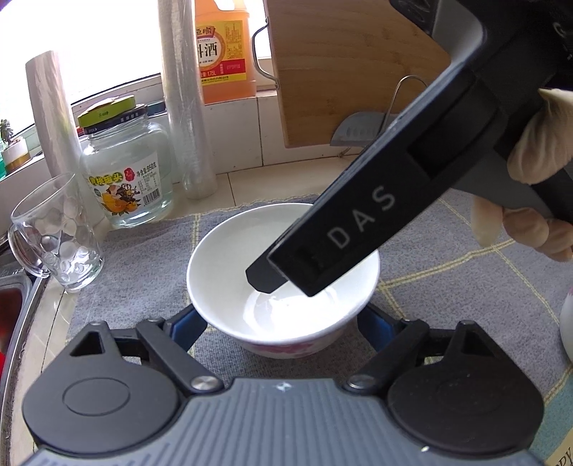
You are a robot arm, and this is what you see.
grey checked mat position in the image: x=143, y=258
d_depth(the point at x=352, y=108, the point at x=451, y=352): 9.5 inches
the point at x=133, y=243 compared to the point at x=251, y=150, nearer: The point at x=133, y=243
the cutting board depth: 11.5 inches
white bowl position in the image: x=229, y=265
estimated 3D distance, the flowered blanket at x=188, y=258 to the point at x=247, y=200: No flowered blanket in this image
